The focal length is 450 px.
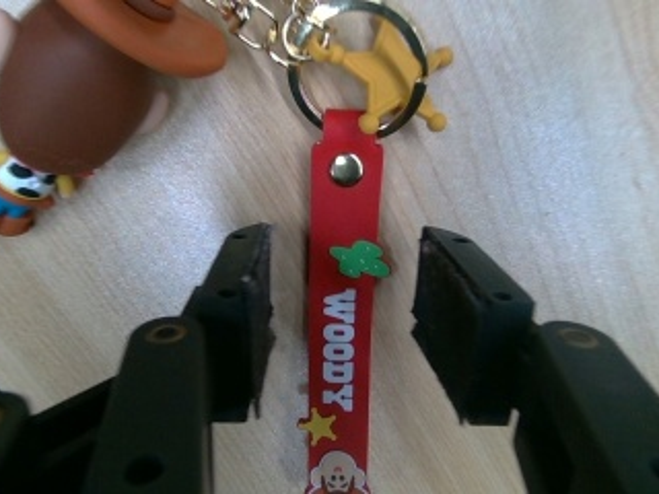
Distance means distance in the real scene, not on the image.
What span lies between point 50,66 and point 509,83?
0.325ft

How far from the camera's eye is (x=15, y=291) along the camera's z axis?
11.8 centimetres

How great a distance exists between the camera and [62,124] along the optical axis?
86 millimetres

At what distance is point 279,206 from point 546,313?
80mm

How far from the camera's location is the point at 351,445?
0.383 ft

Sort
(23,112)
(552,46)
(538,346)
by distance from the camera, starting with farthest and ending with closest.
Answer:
(552,46)
(23,112)
(538,346)

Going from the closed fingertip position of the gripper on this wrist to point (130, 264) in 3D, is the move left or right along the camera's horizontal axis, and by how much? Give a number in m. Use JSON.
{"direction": "left", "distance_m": 0.056}

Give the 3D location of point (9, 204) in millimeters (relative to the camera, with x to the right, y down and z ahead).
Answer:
(-73, -10, 99)

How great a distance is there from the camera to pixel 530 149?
11.3 cm

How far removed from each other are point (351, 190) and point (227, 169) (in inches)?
1.30

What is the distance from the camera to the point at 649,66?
10.9 cm

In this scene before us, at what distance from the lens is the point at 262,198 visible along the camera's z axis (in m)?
0.114

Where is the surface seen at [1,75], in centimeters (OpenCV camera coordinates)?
(-6.2, -3.3, 8.2)

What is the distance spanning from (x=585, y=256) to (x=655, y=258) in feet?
0.063

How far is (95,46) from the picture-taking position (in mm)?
80

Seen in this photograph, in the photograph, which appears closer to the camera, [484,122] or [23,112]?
[23,112]

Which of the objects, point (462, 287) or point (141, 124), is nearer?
point (462, 287)

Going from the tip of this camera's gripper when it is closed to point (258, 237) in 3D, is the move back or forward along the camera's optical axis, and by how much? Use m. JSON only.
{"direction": "back", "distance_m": 0.020}

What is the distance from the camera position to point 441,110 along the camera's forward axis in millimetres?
110

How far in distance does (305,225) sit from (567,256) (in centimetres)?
7.1

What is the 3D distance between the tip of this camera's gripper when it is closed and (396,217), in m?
0.020

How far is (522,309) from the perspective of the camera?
6.6 centimetres

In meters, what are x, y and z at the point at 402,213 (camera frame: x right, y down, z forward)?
(0.019, -0.009, 0.117)

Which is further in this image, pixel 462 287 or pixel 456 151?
pixel 456 151

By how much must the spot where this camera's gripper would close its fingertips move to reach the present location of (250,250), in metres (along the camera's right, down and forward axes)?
(-0.019, -0.006, -0.026)

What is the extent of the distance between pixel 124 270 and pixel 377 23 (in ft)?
0.291

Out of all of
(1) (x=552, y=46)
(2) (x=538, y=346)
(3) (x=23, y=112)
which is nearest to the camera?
(2) (x=538, y=346)
